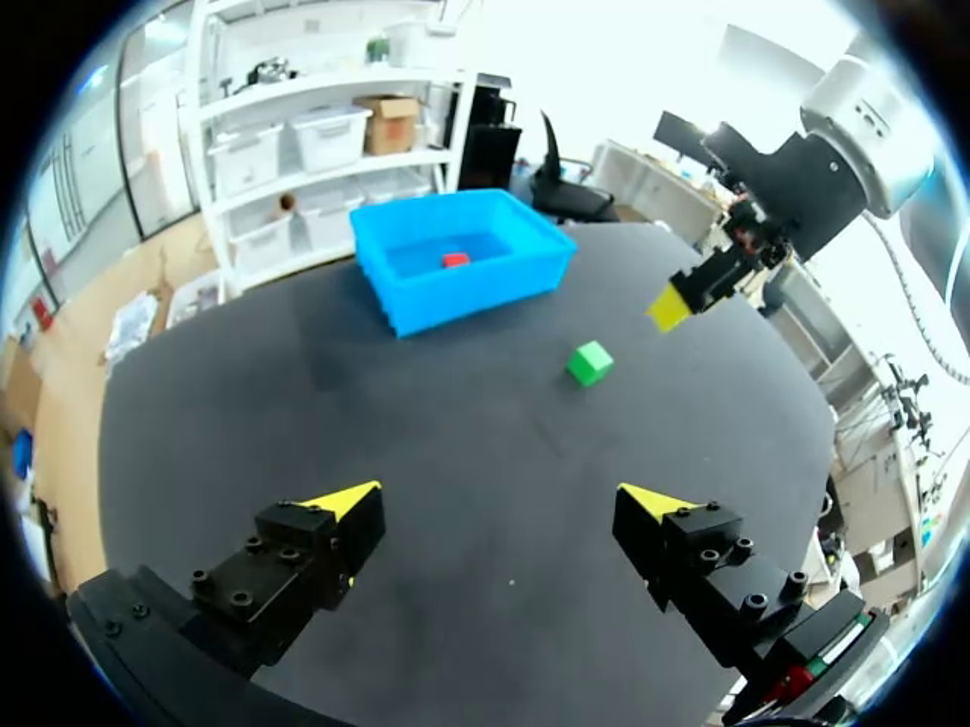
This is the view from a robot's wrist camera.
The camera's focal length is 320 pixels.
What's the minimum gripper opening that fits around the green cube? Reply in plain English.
The real-world width of the green cube is close to 4.4 cm.

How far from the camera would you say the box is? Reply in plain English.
By my estimate, the box is 31.2 cm from the camera.

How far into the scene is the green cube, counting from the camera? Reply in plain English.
The picture puts the green cube at a depth of 30.3 cm.

